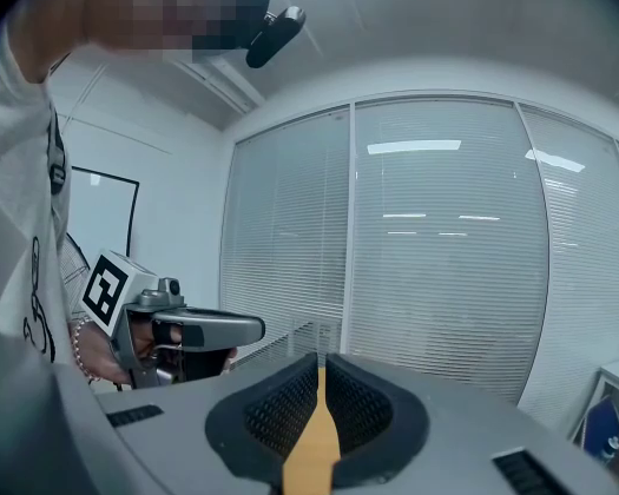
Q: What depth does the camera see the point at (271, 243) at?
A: approx. 1248 millimetres
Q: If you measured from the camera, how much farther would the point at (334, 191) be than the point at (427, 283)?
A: approx. 301 millimetres
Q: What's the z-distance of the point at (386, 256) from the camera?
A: approx. 887 millimetres
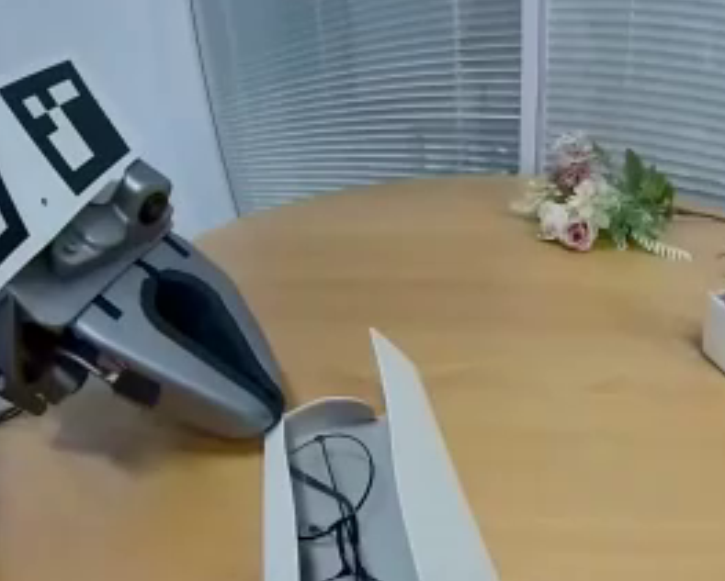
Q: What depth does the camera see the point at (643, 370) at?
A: approx. 230 millimetres
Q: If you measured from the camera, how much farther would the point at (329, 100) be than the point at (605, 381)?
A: approx. 896 millimetres
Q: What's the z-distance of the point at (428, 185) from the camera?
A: approx. 736 millimetres
